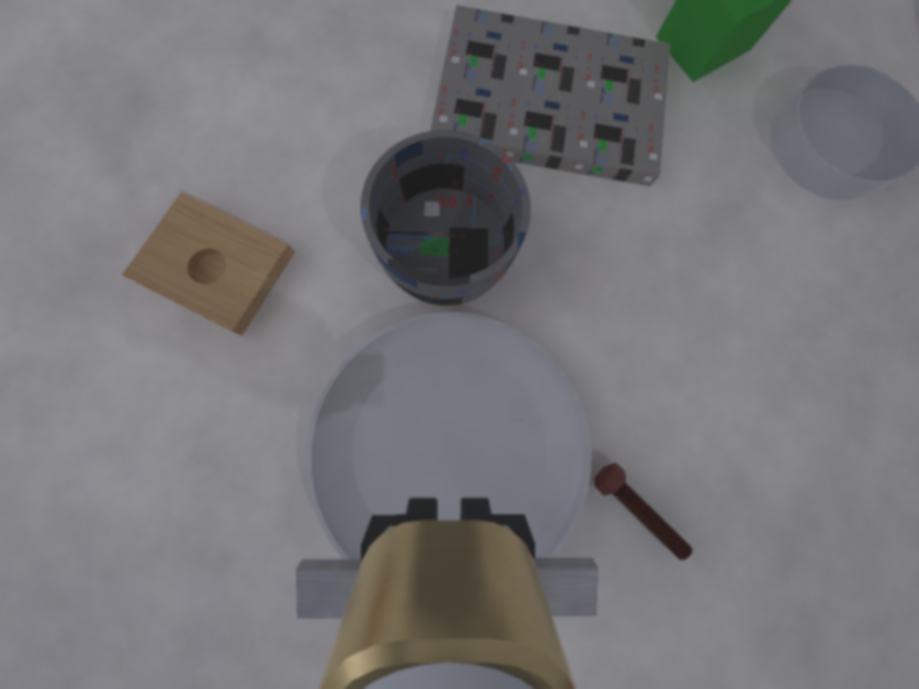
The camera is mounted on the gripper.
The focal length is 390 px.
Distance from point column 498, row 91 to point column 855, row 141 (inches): 11 in
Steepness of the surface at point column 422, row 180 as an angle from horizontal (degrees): 83°
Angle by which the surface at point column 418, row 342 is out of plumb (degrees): 64°
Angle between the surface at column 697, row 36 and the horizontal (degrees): 90°
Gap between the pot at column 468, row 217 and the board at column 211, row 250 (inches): 2 in
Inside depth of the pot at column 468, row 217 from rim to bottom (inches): 2 in
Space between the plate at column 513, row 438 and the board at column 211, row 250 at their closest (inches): 3 in
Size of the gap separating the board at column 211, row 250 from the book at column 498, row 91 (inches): 5 in
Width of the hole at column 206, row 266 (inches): 1 in
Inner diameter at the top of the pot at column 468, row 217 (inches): 4 in
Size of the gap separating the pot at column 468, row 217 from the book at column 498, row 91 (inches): 1 in
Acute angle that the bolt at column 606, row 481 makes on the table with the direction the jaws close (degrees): 45°
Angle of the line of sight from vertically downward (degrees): 11°
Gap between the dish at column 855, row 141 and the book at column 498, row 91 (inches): 4 in
